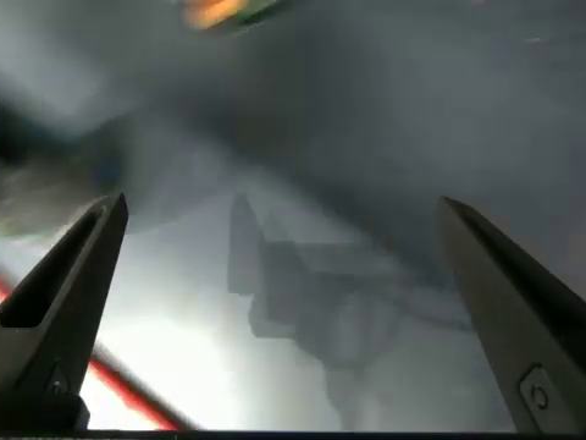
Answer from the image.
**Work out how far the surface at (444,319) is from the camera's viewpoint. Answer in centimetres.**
Roughly 25.5 centimetres

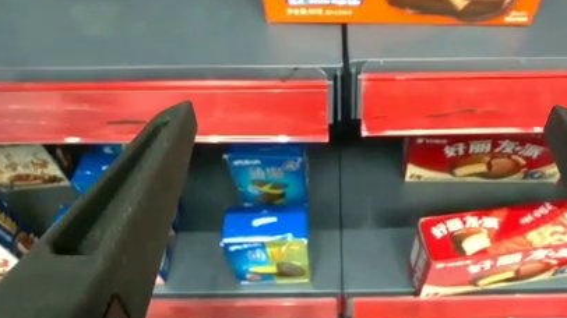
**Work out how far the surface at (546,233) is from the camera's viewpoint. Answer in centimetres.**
Roughly 51.6 centimetres

